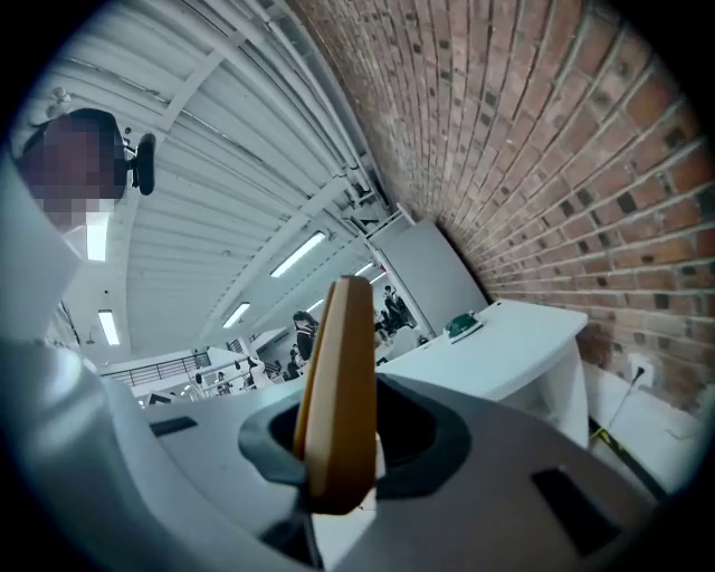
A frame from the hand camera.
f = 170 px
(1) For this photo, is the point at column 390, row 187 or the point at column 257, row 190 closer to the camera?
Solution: The point at column 257, row 190
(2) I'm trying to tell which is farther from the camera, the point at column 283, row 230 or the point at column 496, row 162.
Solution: The point at column 283, row 230
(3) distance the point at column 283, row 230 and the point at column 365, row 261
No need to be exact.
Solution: ~293 cm
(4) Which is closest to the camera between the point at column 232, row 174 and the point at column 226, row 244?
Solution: The point at column 232, row 174
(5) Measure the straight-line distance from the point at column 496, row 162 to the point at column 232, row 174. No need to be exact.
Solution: ~215 cm
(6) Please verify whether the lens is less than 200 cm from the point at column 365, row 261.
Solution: No
